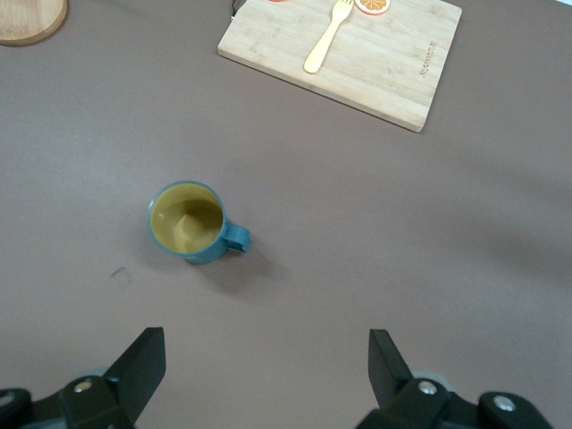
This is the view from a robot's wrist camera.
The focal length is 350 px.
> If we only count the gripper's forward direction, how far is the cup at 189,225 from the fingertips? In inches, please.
11.5
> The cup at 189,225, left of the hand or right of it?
left
